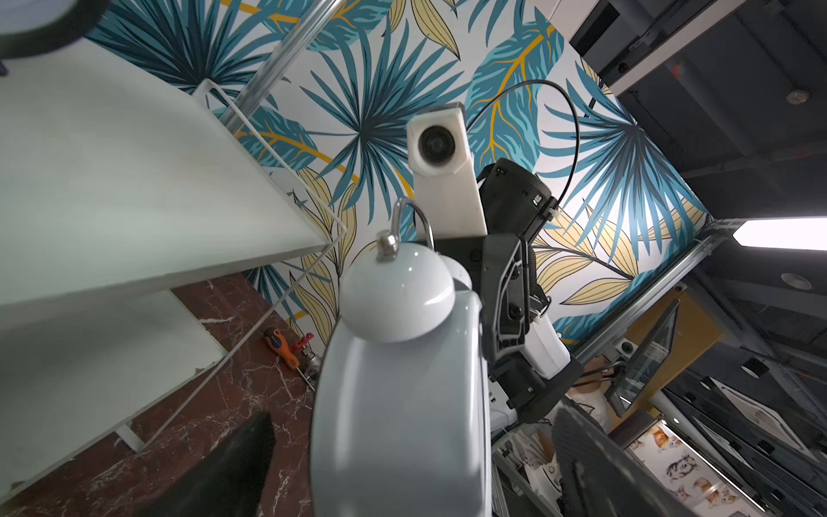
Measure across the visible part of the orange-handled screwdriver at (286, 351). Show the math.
True span ≈ 10.2 cm
Opposite edges: (265, 330), (299, 364)
Span in pixels = √((299 - 265)² + (364 - 330)²) = 48 px
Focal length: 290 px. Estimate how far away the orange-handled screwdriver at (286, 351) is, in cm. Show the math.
Distance from the camera = focal length × true span / span in pixels = 290 × 10.2 / 48 = 61.6 cm
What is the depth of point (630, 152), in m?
0.689
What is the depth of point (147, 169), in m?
0.157
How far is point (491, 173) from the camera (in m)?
0.261
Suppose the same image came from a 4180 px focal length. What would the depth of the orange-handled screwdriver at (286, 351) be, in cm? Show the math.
Distance from the camera = focal length × true span / span in pixels = 4180 × 10.2 / 48 = 888.2 cm
